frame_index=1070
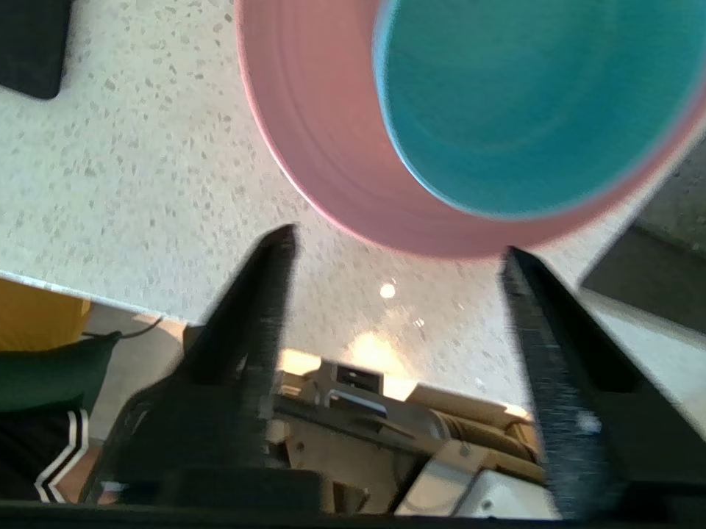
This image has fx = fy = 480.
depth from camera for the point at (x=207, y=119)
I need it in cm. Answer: 22.2
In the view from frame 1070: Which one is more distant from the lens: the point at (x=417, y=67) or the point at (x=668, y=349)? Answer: point at (x=668, y=349)
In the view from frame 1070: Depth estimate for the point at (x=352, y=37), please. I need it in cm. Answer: 19.4
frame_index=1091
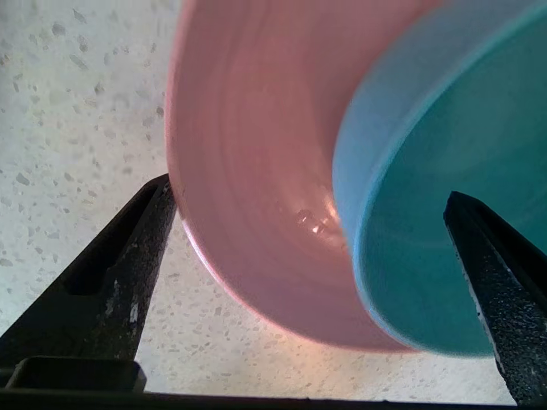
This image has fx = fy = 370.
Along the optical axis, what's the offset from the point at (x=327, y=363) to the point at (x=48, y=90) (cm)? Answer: -10.6
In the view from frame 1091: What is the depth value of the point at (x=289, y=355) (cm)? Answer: 22.2
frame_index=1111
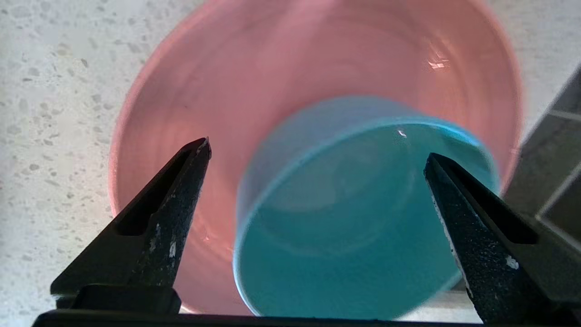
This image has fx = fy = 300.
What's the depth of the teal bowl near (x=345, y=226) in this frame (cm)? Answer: 17.9
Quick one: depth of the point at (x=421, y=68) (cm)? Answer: 15.8
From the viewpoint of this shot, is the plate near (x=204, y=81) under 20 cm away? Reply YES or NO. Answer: YES
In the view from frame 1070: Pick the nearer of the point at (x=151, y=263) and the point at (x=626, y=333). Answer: point at (x=151, y=263)
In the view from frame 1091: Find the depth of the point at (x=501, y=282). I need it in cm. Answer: 8.7
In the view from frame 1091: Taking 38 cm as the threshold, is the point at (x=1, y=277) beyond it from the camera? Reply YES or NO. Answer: NO
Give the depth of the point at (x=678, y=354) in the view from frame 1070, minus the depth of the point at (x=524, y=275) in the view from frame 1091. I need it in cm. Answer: 28.4
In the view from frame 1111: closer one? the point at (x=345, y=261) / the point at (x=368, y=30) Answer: point at (x=368, y=30)
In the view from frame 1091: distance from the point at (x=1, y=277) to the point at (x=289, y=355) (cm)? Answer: 15.3
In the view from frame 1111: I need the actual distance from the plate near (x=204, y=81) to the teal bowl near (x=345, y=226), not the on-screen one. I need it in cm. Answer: 11.4
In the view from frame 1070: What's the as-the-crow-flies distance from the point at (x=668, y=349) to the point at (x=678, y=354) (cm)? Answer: 1.4
